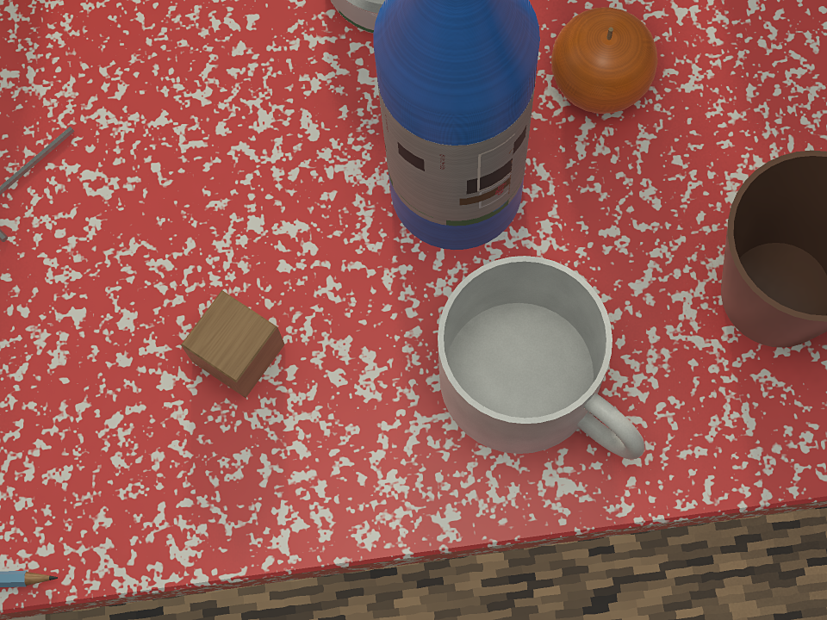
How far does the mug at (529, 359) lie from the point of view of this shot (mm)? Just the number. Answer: 809
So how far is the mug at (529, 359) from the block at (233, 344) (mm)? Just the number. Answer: 163
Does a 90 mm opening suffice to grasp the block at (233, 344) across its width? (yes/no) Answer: Yes.
